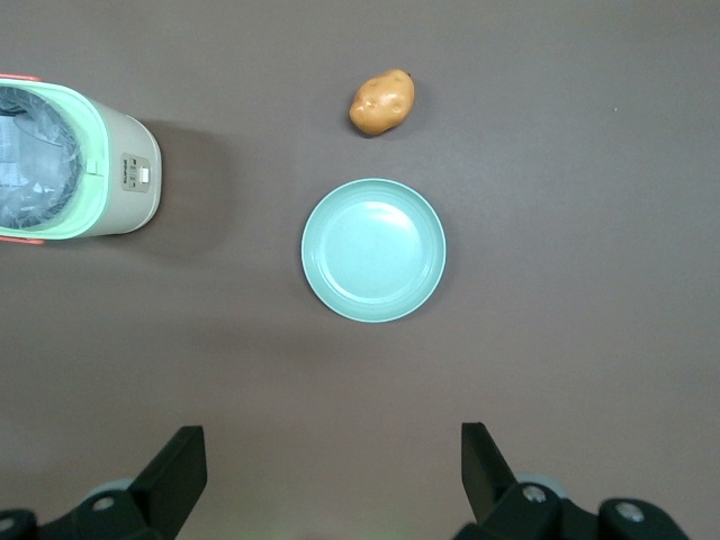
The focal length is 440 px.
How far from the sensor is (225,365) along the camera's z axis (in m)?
0.642

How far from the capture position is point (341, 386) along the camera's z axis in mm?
644

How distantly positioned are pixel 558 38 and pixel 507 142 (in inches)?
5.98

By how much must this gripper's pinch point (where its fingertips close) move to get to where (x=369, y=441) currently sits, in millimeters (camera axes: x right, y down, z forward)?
(16, 205, 499)

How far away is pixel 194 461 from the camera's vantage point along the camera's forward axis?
0.424ft

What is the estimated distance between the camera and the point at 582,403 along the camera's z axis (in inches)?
25.33

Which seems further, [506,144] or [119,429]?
[119,429]

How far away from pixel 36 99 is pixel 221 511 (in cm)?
60.6

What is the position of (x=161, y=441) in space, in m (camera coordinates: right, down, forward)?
(-0.311, 0.261, 0.658)

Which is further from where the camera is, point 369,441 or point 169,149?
point 369,441

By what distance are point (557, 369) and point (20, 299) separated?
2.625 ft

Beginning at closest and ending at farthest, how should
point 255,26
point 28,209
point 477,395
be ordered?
point 28,209 → point 255,26 → point 477,395

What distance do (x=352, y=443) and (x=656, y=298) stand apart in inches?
19.48

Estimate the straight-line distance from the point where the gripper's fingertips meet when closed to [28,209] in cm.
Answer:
45.6

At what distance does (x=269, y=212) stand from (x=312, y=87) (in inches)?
7.17

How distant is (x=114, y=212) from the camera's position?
49.1 cm

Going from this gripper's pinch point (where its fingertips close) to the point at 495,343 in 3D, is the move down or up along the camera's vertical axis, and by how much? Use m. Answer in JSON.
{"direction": "down", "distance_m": 0.053}

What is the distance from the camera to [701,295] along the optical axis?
0.621m

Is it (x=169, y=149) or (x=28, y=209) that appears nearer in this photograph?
(x=28, y=209)

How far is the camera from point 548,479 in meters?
0.659

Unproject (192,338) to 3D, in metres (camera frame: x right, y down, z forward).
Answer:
(-0.254, 0.099, 0.638)

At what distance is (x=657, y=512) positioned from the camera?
3.46 inches

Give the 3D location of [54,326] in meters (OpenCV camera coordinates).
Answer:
(-0.462, 0.083, 0.639)

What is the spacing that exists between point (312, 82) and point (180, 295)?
0.356m

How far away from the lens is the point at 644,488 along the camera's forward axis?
659 millimetres

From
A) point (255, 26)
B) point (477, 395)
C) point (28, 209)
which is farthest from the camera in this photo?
point (477, 395)

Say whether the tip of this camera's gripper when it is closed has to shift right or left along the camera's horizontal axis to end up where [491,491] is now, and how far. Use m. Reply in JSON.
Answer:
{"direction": "right", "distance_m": 0.040}
